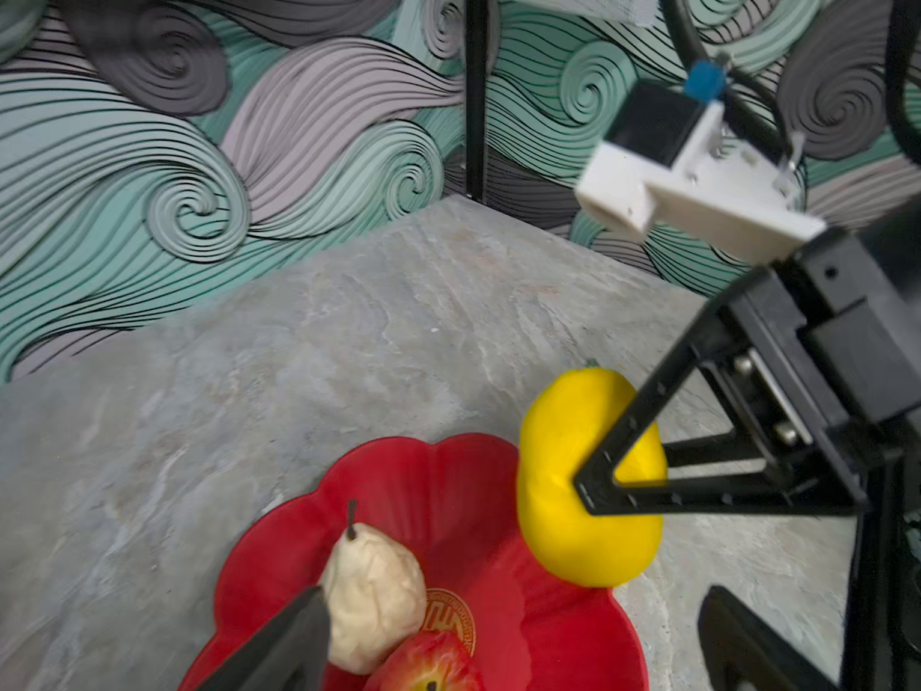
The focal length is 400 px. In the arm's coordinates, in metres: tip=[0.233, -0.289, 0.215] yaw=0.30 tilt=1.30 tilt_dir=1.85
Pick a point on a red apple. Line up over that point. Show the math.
Red apple: at (424, 687)
Going straight down, the gripper lands: below the image
Error right in the image: about -0.034 m
Error up in the image: about 0.011 m
Image right, in the arm's axes = (cos(yaw), sin(yaw)) = (cos(0.30), sin(0.30)) = (0.955, 0.296)
Image up, in the arm's axes = (-sin(yaw), cos(yaw)) = (-0.296, 0.955)
Move = error right * image right + error up * image up = -0.034 * (0.955, 0.296) + 0.011 * (-0.296, 0.955) = (-0.036, 0.000) m
Target = tip + move = (0.233, -0.289) + (-0.036, 0.000) = (0.197, -0.289) m
Distance to move = sqrt((-0.036)^2 + 0.000^2) = 0.036 m
Already lined up (within 0.02 m)? 0.036 >= 0.02, so no
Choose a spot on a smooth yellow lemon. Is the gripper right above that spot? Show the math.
Smooth yellow lemon: at (556, 448)
Going straight down, the gripper lands: below the image
Error right in the image: about 0.016 m
Error up in the image: about 0.056 m
Image right, in the arm's axes = (cos(yaw), sin(yaw)) = (cos(0.30), sin(0.30)) = (0.955, 0.296)
Image up, in the arm's axes = (-sin(yaw), cos(yaw)) = (-0.296, 0.955)
Move = error right * image right + error up * image up = 0.016 * (0.955, 0.296) + 0.056 * (-0.296, 0.955) = (-0.001, 0.058) m
Target = tip + move = (0.233, -0.289) + (-0.001, 0.058) = (0.232, -0.231) m
Distance to move = sqrt((-0.001)^2 + 0.058^2) = 0.058 m
Lined up (within 0.02 m)? 0.058 >= 0.02, so no
